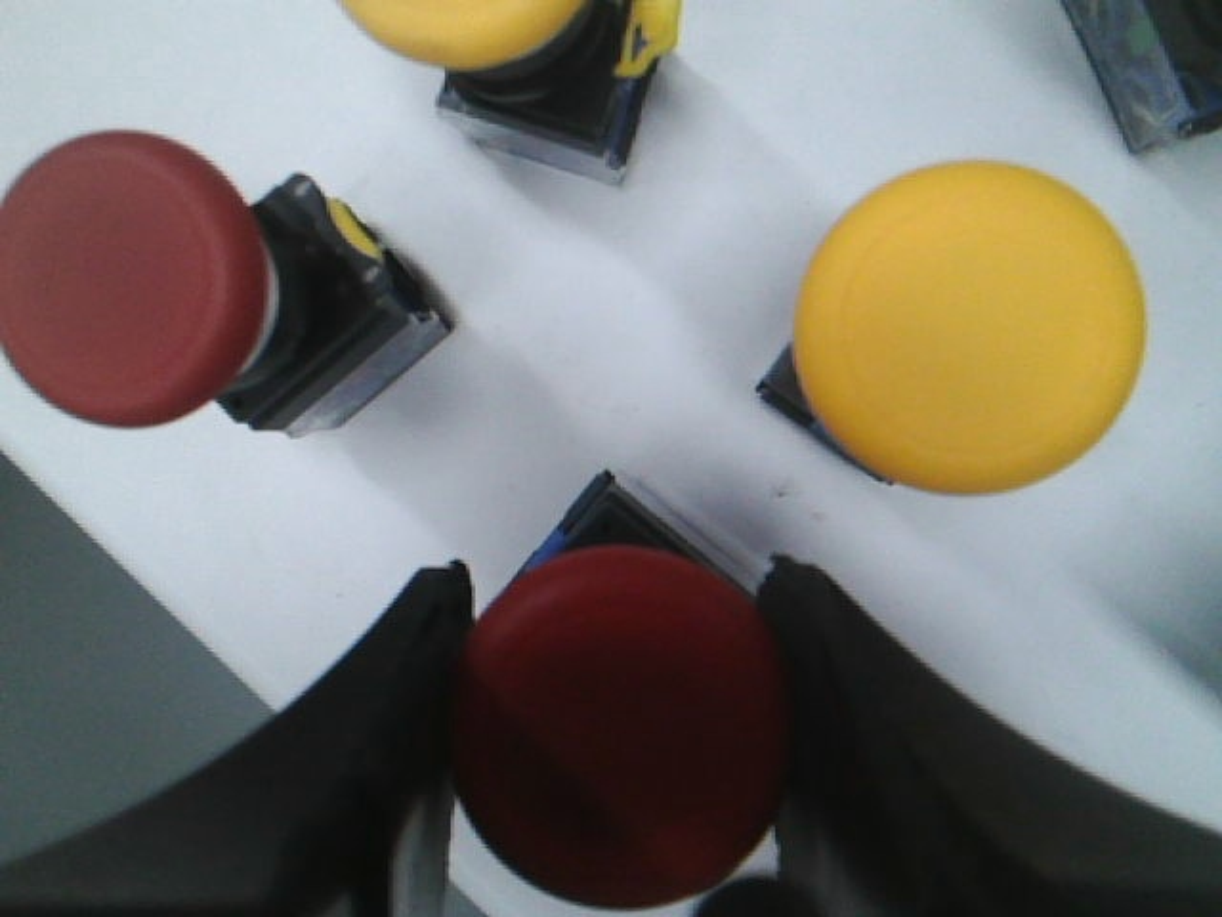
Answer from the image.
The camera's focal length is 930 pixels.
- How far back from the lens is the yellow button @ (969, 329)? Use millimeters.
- Close to 106 mm.
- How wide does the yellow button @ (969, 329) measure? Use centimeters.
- Looks like 3.8 cm.
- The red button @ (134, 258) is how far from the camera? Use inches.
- Around 4.7 in.
